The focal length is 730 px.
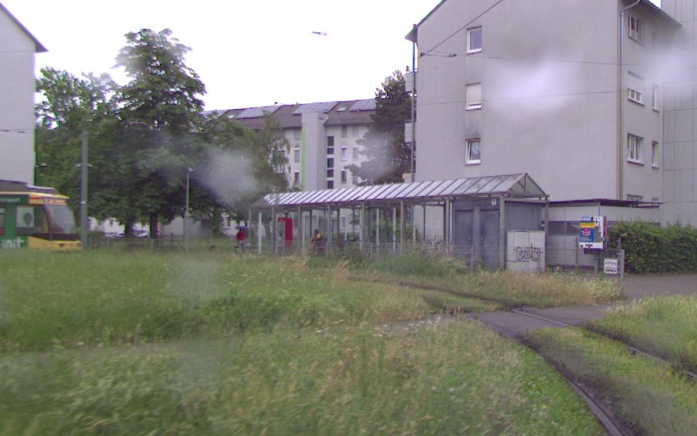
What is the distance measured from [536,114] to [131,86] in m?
24.0

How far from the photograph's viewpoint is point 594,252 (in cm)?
2361

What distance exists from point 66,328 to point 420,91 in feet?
96.4

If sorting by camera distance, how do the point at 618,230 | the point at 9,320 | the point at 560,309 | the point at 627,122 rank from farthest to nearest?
1. the point at 627,122
2. the point at 618,230
3. the point at 560,309
4. the point at 9,320

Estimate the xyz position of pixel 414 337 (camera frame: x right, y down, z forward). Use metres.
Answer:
(0.76, 1.30, 8.16)

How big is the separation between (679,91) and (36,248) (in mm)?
28493

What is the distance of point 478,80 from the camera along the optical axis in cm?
3483

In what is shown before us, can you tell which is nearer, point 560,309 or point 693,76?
point 560,309

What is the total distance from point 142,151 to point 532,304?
3070 cm

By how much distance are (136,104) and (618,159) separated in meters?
27.6

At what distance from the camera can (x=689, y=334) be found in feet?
29.5

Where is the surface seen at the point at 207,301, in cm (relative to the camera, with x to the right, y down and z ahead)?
(-210, 123, 1143)

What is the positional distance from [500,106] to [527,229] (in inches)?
460

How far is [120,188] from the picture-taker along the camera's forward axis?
4192 cm

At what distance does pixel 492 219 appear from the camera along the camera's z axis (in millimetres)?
23944

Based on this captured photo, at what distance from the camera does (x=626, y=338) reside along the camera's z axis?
1002 centimetres

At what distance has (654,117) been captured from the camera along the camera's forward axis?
108 feet

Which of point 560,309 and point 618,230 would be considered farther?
point 618,230

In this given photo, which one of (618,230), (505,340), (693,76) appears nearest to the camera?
(505,340)

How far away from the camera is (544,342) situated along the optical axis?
9143 millimetres

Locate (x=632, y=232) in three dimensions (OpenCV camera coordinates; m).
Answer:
(9.12, 0.45, 22.38)

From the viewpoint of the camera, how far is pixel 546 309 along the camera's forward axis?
14.0 meters

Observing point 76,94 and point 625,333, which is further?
point 76,94
